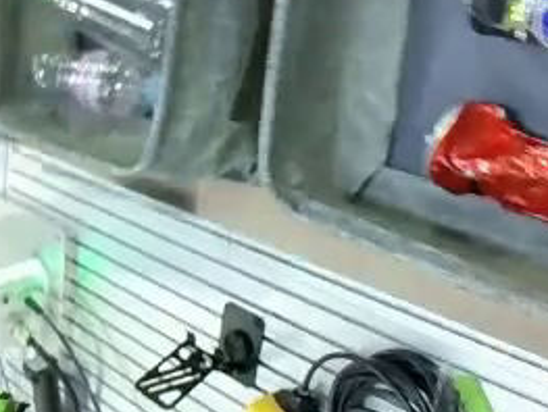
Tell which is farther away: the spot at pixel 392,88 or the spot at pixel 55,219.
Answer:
the spot at pixel 55,219
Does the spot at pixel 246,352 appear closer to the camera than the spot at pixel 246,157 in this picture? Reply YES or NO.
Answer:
NO
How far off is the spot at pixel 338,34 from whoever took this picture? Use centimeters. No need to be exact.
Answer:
48 centimetres
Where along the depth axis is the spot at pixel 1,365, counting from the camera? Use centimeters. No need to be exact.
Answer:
111 centimetres
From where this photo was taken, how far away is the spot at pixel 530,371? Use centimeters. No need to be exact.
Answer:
59 centimetres
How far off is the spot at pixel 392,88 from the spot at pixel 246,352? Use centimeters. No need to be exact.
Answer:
41 centimetres
